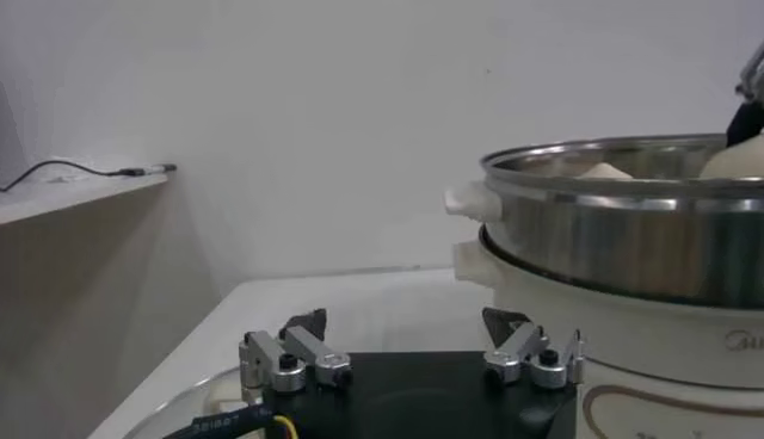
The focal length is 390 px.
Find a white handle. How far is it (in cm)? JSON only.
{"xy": [470, 201], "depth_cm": 32.5}
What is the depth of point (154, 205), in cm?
69.2
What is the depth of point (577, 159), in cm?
44.8
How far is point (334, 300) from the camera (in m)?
0.605
